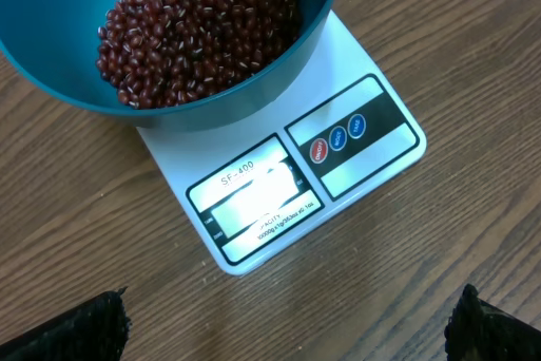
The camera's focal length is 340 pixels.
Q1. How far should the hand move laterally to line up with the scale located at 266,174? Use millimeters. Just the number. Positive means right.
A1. -17

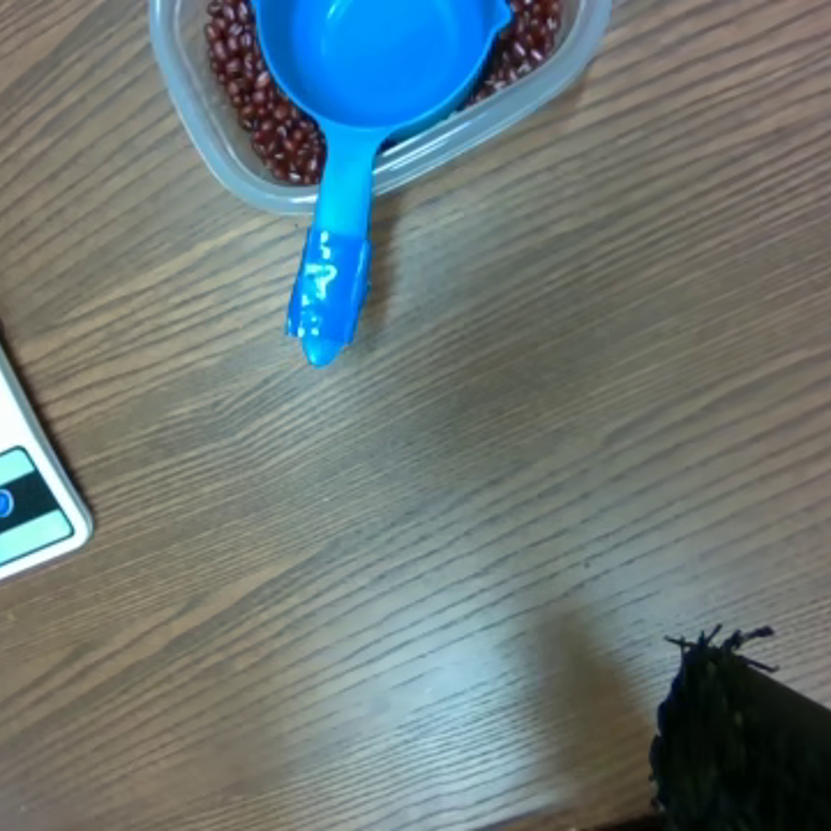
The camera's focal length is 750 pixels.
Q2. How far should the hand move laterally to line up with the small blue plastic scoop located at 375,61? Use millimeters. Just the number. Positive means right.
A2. 24

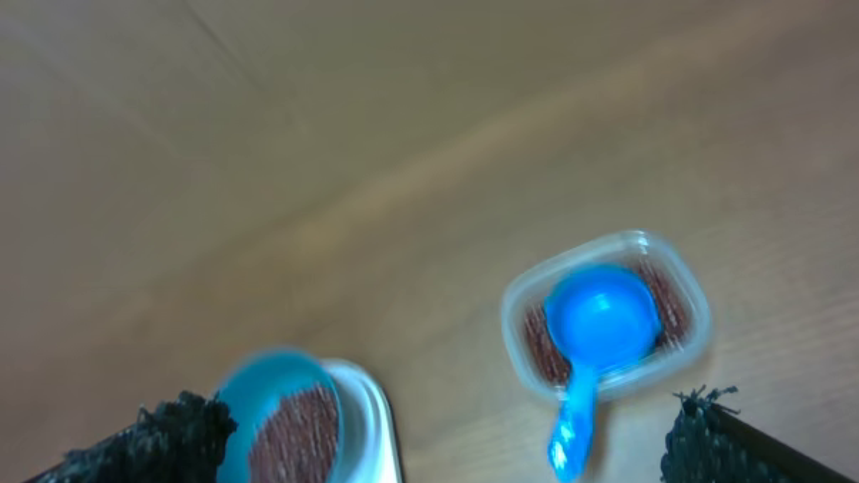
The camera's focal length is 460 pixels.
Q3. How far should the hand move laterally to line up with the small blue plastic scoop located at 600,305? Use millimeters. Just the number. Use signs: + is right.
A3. 130

